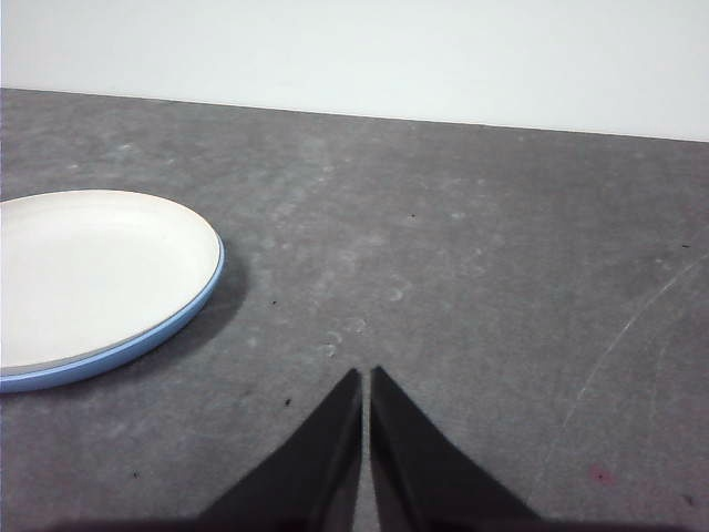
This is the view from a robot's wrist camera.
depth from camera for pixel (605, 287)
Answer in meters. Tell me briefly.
Roughly 0.365 metres.
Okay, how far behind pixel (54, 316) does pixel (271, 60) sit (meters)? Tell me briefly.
Pixel (271, 60) is 0.382 metres farther back.
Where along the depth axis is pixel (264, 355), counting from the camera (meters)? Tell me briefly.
The camera is 0.299 metres from pixel (264, 355).
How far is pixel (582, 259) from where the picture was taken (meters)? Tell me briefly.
I'd estimate 0.397 metres.
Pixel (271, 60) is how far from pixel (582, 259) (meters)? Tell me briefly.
0.517 metres
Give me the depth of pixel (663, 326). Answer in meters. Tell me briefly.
About 0.328 metres.
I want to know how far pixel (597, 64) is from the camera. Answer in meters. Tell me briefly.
I'd say 0.614 metres.
